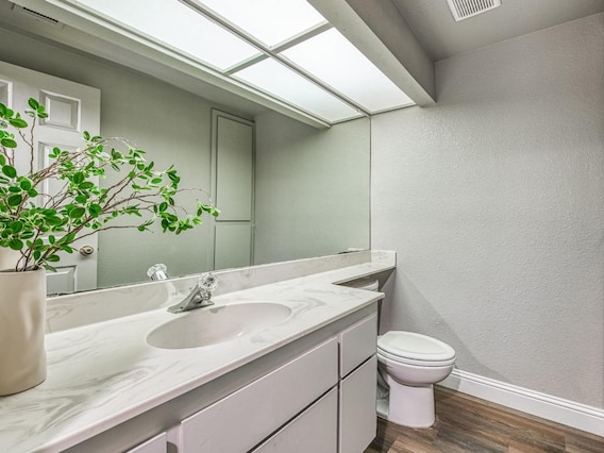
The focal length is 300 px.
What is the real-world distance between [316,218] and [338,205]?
25cm

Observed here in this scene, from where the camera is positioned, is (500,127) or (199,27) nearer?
(199,27)

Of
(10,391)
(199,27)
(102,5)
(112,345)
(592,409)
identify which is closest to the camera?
(10,391)

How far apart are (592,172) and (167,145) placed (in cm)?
220

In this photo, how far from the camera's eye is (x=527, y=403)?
5.75 ft

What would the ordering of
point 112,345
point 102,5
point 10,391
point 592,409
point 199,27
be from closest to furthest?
1. point 10,391
2. point 112,345
3. point 102,5
4. point 199,27
5. point 592,409

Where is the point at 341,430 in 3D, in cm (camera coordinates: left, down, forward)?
(-16, 79, 115)

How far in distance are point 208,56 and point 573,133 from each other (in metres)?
2.00

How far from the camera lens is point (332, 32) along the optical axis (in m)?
1.37

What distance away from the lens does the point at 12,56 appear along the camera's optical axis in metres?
0.92

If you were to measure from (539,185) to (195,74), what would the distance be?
2001 millimetres

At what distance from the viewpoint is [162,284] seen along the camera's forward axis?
3.86 feet

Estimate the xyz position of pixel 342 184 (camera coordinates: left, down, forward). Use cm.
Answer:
(-32, -33, 231)

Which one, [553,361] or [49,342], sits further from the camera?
[553,361]

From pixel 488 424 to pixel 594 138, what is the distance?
169 cm

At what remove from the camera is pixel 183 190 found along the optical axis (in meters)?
1.35

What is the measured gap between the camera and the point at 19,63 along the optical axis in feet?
3.05

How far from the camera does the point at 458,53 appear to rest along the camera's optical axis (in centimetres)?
198

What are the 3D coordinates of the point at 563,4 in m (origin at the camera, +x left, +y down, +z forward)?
(-1.37, -1.17, 1.52)

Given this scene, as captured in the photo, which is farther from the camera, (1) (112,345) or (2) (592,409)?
(2) (592,409)

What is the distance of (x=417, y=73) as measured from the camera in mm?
1791

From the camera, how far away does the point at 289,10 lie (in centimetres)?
124

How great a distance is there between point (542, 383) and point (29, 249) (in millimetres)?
2454
